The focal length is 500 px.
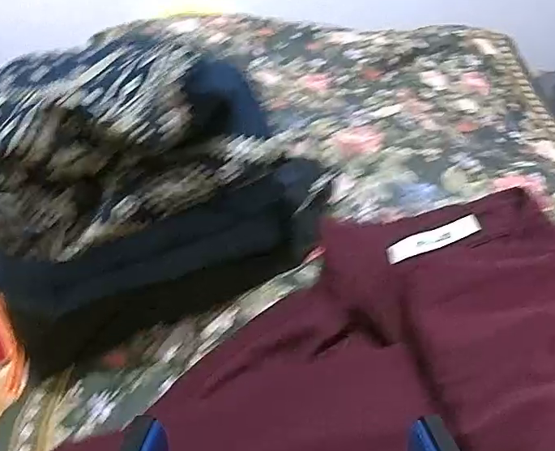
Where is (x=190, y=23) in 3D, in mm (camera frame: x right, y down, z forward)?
(-139, -329, 752)

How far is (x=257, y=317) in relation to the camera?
0.328 m

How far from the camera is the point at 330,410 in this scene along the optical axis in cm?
25.2

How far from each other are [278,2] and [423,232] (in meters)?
1.275

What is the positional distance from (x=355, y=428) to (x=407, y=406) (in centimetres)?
3.1

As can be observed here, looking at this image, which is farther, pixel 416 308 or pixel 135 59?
pixel 135 59

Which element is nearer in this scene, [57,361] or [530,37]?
[57,361]

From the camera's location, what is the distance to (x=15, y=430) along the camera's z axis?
320 mm

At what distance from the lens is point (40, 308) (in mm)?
342

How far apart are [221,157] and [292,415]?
0.537 feet

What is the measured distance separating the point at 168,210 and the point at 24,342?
18.5 cm

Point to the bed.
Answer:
(410, 103)

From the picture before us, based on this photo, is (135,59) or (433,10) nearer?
(135,59)

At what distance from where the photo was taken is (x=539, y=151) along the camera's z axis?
2.046 feet

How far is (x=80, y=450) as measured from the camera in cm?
26.6

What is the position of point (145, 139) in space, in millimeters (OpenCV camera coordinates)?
(-74, -50, 274)

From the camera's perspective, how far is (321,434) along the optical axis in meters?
0.240

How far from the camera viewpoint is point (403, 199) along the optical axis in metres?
0.398
